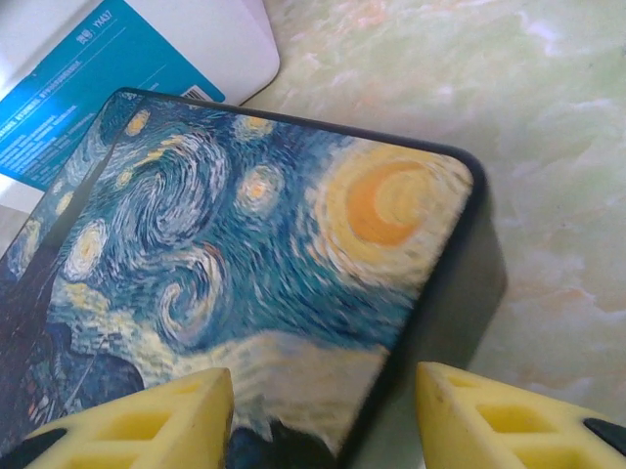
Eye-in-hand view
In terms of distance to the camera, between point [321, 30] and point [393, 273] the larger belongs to point [321, 30].
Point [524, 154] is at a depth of 18.1 cm.
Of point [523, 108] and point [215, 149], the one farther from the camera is point [523, 108].
